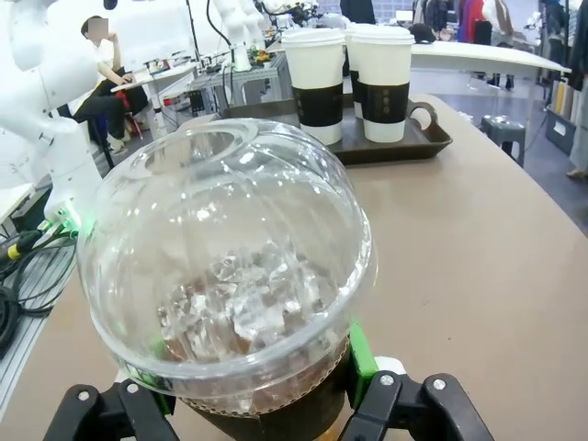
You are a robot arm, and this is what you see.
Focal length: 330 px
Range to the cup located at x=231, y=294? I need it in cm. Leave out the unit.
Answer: 8.6
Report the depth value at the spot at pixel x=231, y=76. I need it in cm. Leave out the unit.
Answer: 198.9
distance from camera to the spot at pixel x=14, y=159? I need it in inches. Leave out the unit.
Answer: 81.9
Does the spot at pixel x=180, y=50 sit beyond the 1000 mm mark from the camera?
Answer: Yes.
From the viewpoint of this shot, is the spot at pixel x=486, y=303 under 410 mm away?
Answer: Yes.
